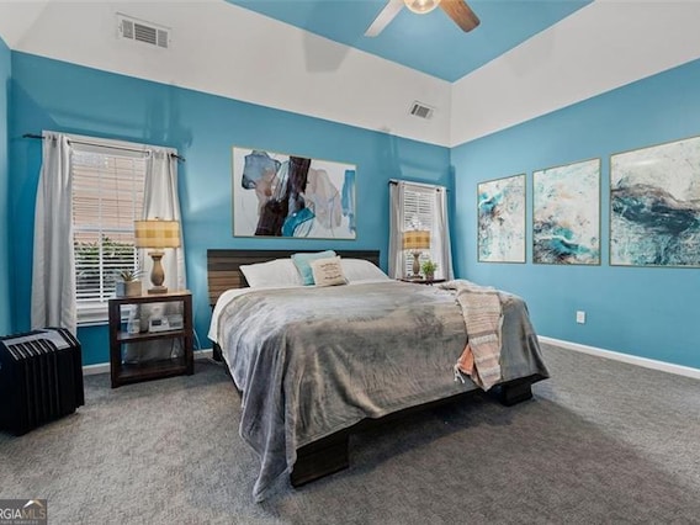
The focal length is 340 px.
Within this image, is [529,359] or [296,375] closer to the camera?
[296,375]

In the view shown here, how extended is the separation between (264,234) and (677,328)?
417 centimetres

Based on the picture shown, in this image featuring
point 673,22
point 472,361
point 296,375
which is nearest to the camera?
point 296,375

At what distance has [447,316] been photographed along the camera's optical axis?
2124 millimetres

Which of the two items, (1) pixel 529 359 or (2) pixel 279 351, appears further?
(1) pixel 529 359

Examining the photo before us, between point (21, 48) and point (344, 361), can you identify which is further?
point (21, 48)

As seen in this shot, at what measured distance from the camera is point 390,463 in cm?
173

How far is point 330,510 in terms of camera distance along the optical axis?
1.43 m

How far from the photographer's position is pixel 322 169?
13.8ft

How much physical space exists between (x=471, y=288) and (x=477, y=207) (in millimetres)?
2893

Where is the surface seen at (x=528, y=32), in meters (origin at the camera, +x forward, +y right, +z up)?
(3.86, 2.08, 2.68)

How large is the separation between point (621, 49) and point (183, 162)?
4.54 m

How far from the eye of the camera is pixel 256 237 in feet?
12.7

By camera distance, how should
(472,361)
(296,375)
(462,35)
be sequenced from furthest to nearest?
1. (462,35)
2. (472,361)
3. (296,375)

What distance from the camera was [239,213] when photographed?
12.4ft

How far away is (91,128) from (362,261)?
2.89m

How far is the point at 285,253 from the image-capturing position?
13.1 ft

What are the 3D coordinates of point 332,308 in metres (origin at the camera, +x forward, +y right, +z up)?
(2.02, -0.10, -0.28)

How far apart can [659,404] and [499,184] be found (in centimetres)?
306

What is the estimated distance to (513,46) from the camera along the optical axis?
13.5 feet

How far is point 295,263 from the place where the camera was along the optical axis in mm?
3645

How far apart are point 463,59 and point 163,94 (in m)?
3.65

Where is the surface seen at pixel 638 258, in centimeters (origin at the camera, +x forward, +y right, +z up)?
(321, 285, 4)
